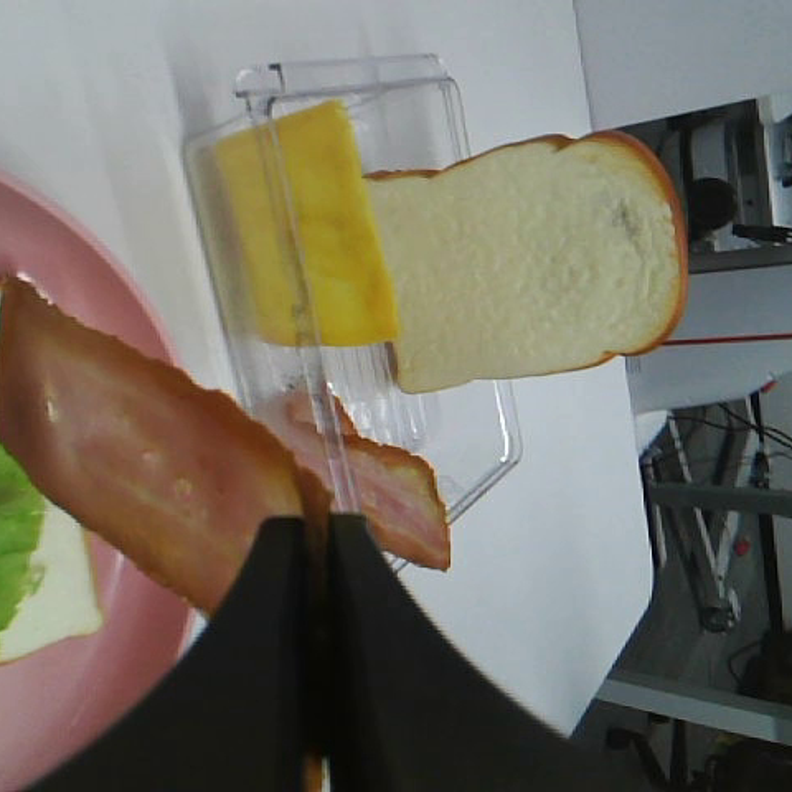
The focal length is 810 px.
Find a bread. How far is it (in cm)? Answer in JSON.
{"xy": [537, 254], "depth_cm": 34.8}
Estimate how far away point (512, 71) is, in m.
0.523
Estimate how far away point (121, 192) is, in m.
0.291
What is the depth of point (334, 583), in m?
0.097
